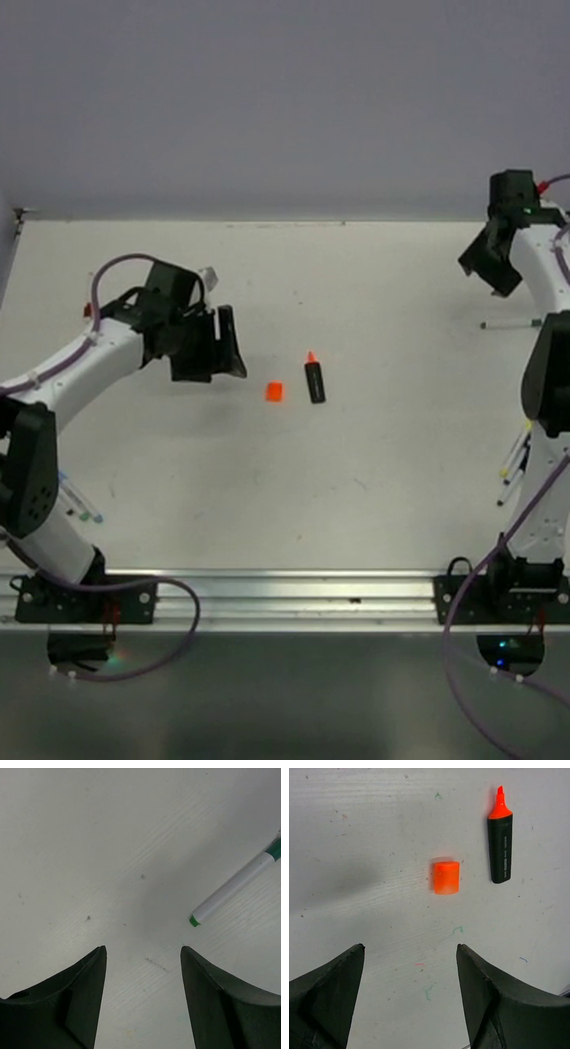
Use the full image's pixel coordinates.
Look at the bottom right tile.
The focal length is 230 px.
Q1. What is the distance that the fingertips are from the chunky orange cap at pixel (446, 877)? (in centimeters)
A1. about 10 cm

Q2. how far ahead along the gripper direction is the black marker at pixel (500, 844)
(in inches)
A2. about 5 in

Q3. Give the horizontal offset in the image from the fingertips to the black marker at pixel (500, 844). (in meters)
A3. right: 0.09 m

